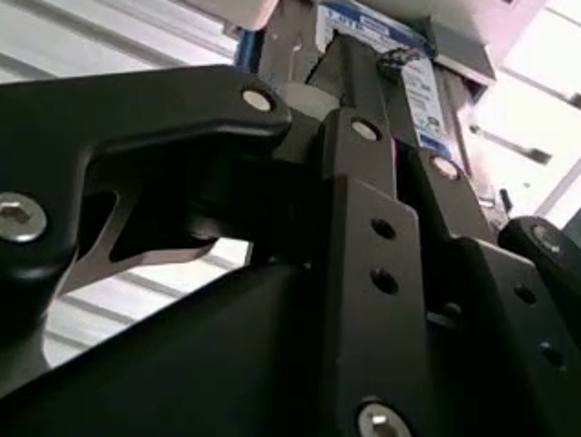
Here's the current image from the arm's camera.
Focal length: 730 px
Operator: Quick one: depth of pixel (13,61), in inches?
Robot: Around 15.2 inches
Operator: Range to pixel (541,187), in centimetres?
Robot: Around 42.3 centimetres
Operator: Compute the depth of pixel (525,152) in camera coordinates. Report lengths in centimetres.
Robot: Around 41.0 centimetres
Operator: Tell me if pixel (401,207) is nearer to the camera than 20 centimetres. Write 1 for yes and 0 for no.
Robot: 1
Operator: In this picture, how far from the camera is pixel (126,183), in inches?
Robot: Around 3.9 inches
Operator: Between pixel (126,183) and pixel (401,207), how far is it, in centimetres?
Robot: Around 3.8 centimetres
